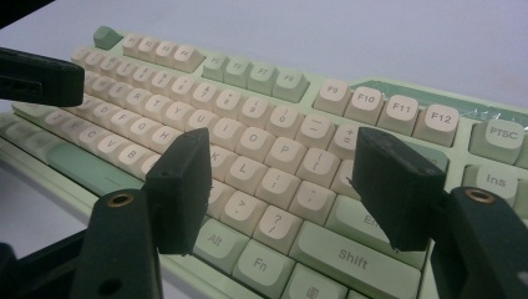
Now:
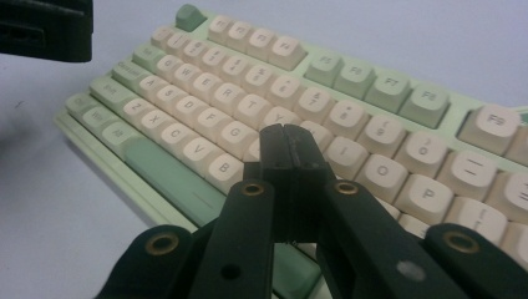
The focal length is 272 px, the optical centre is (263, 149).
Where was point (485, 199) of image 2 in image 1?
[326, 147]
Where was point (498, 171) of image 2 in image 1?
[336, 126]
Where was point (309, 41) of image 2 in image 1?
[219, 49]
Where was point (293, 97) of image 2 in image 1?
[189, 93]
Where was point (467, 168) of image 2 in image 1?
[312, 127]
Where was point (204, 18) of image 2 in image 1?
[121, 37]
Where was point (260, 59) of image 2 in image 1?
[166, 66]
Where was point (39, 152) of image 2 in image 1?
out of view
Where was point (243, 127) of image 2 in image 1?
[149, 121]
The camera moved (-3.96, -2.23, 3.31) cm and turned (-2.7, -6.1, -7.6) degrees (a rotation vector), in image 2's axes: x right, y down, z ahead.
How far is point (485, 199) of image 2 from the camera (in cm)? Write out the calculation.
Same point in image 1: (326, 147)
Lens distortion: small
Corrected for the turn = (326, 147) rotated by (2.7, 6.1, 7.6) degrees = (358, 145)
Parallax in x = 358 − 485 = -127 px
Pixels from centre = 358 − 263 = 95 px
Depth = (focal length × move right − pixels from centre × move ahead) / parallax = (272 × (-3.96) − 95 × 3.31) / (-127) = (-1077.12 − 314.45) / (-127) = -1391.57 / (-127) = 11.0 cm
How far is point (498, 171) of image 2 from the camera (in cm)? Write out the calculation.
Same point in image 1: (336, 126)
Lens distortion: small
Corrected for the turn = (336, 126) rotated by (2.7, 6.1, 7.6) degrees = (372, 124)
Parallax in x = 372 − 498 = -126 px
Pixels from centre = 372 − 263 = 109 px
Depth = (focal length × move right − pixels from centre × move ahead) / parallax = (272 × (-3.96) − 109 × 3.31) / (-126) = (-1077.12 − 360.79) / (-126) = -1437.91 / (-126) = 11.4 cm
